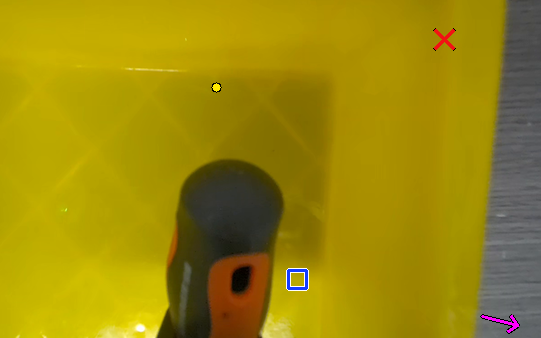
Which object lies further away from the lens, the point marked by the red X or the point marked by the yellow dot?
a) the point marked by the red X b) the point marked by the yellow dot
b

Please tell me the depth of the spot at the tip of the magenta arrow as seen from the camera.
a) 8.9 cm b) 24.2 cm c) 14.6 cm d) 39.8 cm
c

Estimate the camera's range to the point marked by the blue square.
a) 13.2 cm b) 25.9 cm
a

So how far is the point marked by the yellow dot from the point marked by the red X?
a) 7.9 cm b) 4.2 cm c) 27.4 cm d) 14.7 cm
a

